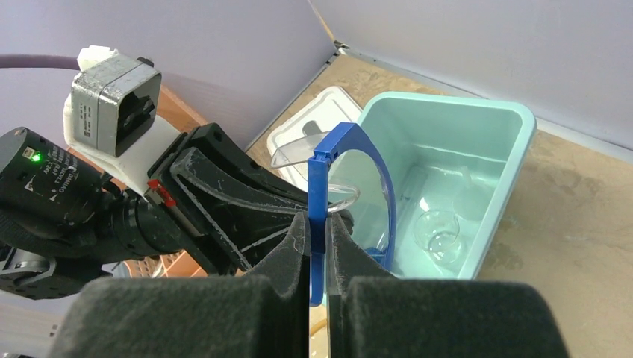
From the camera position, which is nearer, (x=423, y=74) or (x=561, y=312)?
(x=561, y=312)

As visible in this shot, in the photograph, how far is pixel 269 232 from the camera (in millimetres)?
228

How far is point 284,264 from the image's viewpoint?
85mm

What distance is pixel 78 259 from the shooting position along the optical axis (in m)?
0.243

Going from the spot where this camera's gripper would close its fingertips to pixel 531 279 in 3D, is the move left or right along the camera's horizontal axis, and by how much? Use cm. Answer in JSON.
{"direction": "right", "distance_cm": 25.5}

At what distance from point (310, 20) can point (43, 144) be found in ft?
2.373

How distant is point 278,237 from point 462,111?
0.288 metres

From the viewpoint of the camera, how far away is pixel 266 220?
0.727ft

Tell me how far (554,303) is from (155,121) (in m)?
0.442

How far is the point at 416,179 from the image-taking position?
52.7 cm

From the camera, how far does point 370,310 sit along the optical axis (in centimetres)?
3.2

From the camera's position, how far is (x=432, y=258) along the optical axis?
0.456 metres

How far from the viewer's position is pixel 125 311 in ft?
0.105

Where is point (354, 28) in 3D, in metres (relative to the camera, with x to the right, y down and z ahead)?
(0.070, -0.349, 0.722)

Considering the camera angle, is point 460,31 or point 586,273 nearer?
point 586,273

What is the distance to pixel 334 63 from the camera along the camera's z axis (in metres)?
0.804

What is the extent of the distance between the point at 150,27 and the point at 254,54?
22.2 cm

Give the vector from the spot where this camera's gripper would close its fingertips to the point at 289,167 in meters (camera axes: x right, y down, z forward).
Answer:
(-0.068, -0.051, 0.526)

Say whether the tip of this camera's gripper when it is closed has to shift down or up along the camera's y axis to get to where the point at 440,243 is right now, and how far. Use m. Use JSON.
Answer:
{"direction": "down", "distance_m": 0.069}

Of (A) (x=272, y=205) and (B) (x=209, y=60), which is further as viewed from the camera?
(B) (x=209, y=60)

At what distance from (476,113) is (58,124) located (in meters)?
0.733

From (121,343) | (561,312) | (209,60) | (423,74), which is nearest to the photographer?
(121,343)

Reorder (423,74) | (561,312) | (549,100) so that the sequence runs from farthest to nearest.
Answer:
1. (423,74)
2. (549,100)
3. (561,312)

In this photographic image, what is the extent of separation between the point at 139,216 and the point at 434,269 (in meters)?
0.372

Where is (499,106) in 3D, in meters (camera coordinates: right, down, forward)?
(0.196, -0.087, 0.358)

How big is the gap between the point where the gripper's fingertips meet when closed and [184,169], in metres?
0.089

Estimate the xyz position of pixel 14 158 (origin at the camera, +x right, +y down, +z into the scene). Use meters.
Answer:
(-0.172, -0.015, 0.179)
